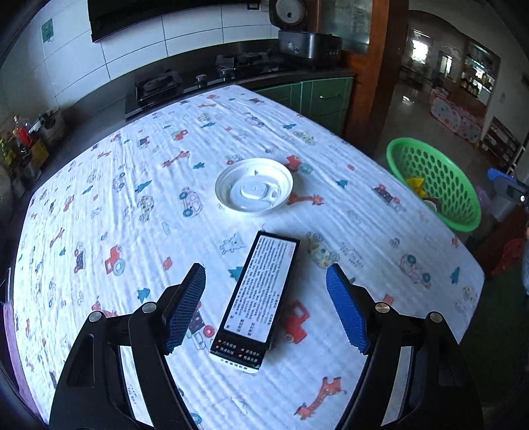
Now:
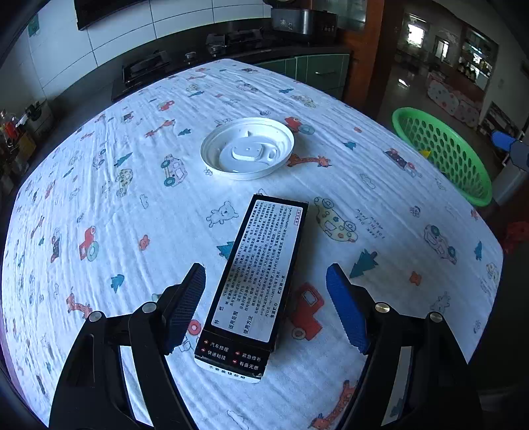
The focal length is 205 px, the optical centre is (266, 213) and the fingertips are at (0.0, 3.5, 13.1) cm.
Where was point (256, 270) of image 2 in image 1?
[258, 289]
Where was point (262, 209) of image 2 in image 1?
[264, 243]
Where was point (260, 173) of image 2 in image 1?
[264, 211]
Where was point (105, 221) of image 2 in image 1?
[130, 242]
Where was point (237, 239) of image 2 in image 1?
[244, 266]
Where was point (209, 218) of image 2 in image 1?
[222, 247]
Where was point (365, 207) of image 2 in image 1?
[349, 241]
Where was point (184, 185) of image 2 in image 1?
[200, 217]
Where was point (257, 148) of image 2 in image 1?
[261, 187]
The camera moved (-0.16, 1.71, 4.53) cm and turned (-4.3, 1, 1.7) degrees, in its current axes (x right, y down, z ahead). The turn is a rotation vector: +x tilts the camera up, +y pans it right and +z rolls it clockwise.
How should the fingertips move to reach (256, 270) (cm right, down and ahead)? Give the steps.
Match in image 1: (258, 289)
Lens distortion: small
Without the rotation = (258, 289) rotated by (4.3, -1, -1.7) degrees = (257, 272)
Disparity in y = 272 - 270 = 2 px, too small to triangulate
Depth by eye ≈ 12.6 cm
Right of the camera = (x - centre x) * depth / focal length = (256 - 266) * 12.6 / 205 = -0.6 cm
Down from the camera = (y - centre y) * depth / focal length = (270 - 213) * 12.6 / 205 = 3.5 cm
Offset = (right, down, depth) - fingertips = (-0.6, 3.5, 12.6) - (0.0, 3.5, 13.1) = (-0.6, 0.0, -0.5) cm
Between the fingers? yes
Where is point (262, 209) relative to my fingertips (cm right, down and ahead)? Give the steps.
Match in image 1: (264, 243)
Lens distortion: small
Without the rotation = (264, 243) rotated by (4.3, -1, -1.7) degrees = (261, 228)
Disparity in y = 228 - 209 = 19 px
Pixels from centre = 228 - 213 = 15 px
Depth = (focal length * move down - pixels from centre * move ahead) / disparity = (205 * 1.71 - 15 * 4.53) / 19 = (350.55 - 67.95) / 19 = 282.6 / 19 = 14.9 cm
Right of the camera = (x - centre x) * depth / focal length = (262 - 266) * 14.9 / 205 = -0.3 cm
Down from the camera = (y - centre y) * depth / focal length = (209 - 213) * 14.9 / 205 = -0.3 cm
Offset = (right, down, depth) - fingertips = (-0.3, -0.3, 14.9) - (0.0, 3.5, 13.1) = (-0.3, -3.8, 1.8) cm
Between the fingers? no
